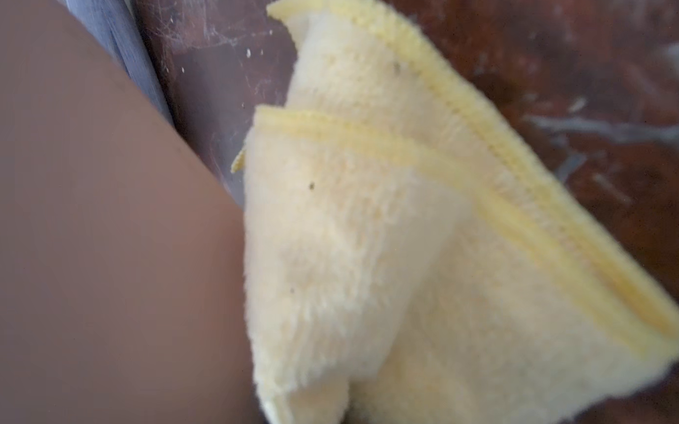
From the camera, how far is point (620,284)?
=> Approximately 6.7cm
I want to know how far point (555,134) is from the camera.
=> Approximately 6.6cm
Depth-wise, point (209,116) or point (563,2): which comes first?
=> Point (563,2)
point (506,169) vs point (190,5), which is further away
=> Point (190,5)
